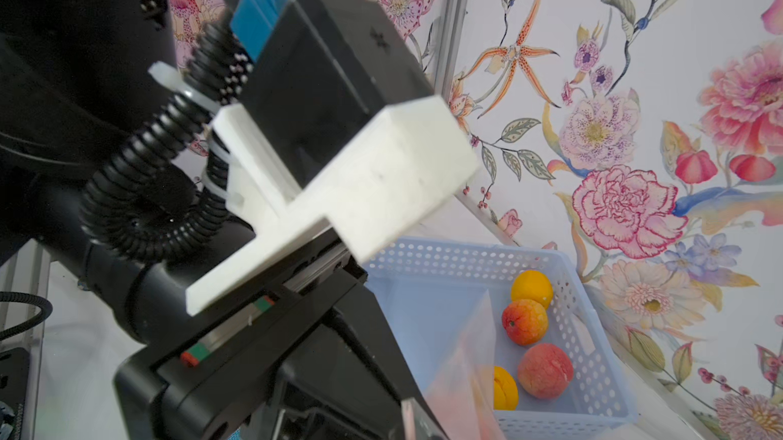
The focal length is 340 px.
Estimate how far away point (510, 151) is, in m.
0.66
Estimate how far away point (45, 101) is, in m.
0.09
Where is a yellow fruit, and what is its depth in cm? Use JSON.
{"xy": [531, 286], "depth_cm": 51.9}
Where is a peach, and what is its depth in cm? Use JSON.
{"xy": [545, 372], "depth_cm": 43.4}
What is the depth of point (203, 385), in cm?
9.1
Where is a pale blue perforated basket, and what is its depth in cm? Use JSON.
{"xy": [430, 277], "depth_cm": 57.1}
